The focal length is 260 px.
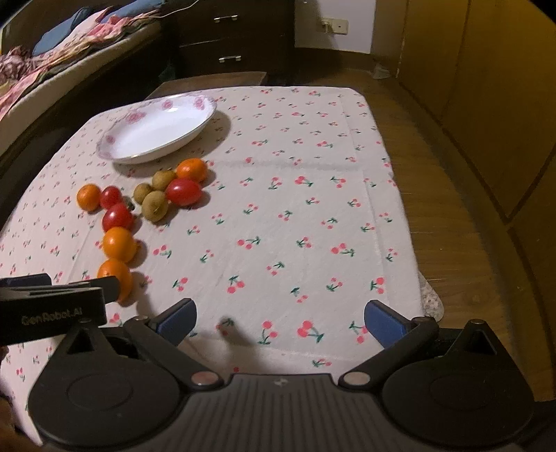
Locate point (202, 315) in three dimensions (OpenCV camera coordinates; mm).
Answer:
(-60, 56, 186)

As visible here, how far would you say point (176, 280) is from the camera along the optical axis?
20.5 centimetres

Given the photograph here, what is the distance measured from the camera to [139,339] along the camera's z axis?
2.71 inches

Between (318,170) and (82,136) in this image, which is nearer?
(318,170)

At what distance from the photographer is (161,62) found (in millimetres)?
808

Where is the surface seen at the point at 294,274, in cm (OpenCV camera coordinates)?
(1.2, 2.6, 20.7)

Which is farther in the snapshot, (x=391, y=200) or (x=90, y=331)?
(x=391, y=200)

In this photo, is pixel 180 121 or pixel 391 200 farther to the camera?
pixel 180 121

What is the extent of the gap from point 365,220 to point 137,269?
219 millimetres

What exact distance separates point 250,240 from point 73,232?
0.735ft

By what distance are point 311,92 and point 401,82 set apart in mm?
808

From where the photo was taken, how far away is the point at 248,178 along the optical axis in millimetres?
274

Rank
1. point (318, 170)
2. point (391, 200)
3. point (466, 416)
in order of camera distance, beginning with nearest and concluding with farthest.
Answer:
point (466, 416) → point (391, 200) → point (318, 170)

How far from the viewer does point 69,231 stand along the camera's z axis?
0.24 m

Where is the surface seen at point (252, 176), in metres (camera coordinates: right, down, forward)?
(-0.030, -0.071, 0.276)

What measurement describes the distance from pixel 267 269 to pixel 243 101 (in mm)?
318

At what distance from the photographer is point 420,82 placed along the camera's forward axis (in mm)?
725

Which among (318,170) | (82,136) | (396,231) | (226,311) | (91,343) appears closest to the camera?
(91,343)

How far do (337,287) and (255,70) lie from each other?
1119mm

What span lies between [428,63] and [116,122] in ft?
3.10

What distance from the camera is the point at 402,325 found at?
0.307 ft

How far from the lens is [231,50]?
88.1 cm

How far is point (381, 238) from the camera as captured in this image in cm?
22.3
